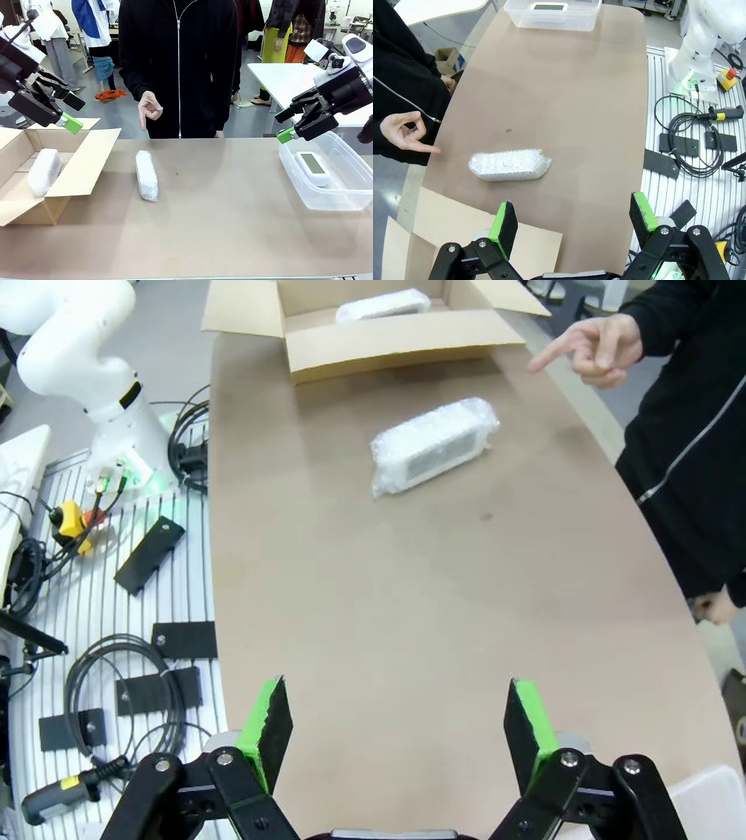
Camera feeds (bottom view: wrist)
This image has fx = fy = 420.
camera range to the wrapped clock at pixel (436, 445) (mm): 494
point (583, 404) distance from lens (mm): 1775
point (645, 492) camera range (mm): 576
